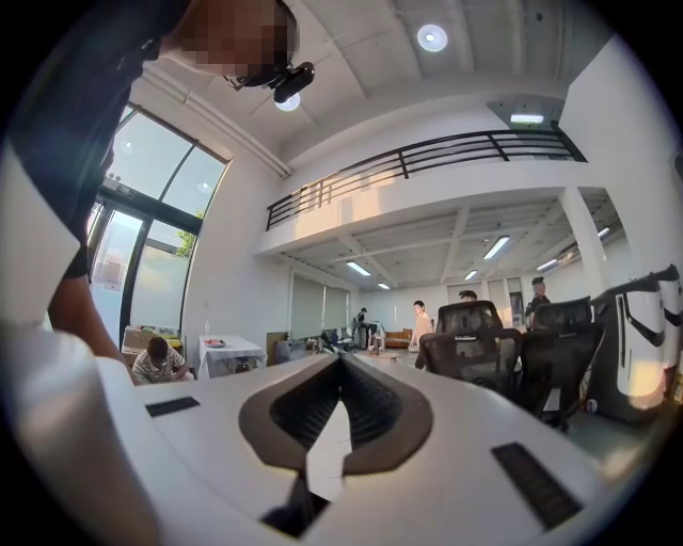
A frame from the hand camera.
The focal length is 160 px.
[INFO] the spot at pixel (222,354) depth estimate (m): 1.26
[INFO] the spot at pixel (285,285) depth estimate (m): 4.06
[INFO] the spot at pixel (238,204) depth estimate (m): 2.98
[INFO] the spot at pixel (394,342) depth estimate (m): 6.03
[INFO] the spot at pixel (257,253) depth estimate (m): 3.25
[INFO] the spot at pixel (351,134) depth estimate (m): 2.95
